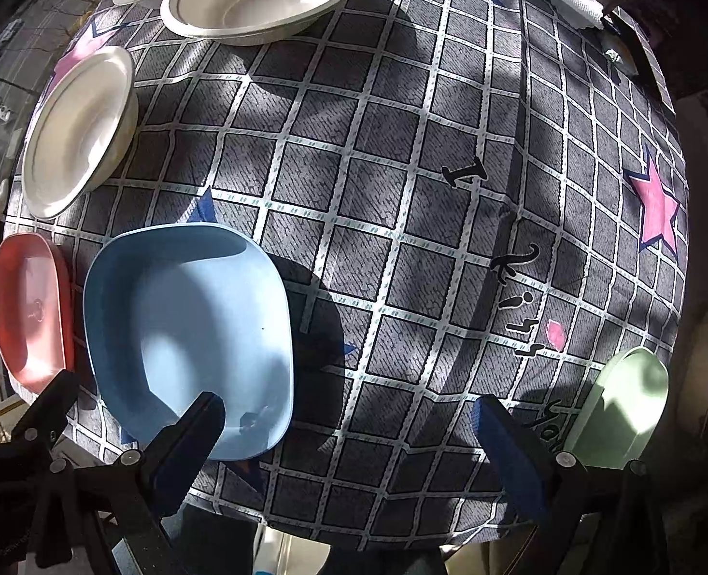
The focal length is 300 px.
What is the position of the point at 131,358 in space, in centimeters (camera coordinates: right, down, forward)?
(-14.6, 4.4, 15.1)

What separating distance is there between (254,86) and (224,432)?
0.217m

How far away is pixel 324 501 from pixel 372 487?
0.035 m

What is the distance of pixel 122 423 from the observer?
0.441ft

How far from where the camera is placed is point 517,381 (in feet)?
0.555

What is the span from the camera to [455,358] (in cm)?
16.3

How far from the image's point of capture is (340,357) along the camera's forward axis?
0.162 m

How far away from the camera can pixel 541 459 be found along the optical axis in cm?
5.9

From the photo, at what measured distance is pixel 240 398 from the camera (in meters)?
0.160

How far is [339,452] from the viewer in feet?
0.548

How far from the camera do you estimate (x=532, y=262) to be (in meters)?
0.162

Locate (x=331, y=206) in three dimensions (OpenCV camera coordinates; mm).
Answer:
(-12, -43, 155)

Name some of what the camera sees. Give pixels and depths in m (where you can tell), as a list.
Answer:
- grey checked cloth (390, 221): 0.156 m
- pink plate (28, 312)
- blue plate (188, 336): 0.156 m
- green plate (623, 403)

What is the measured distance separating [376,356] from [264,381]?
0.214 ft

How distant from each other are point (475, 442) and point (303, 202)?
18.7 centimetres
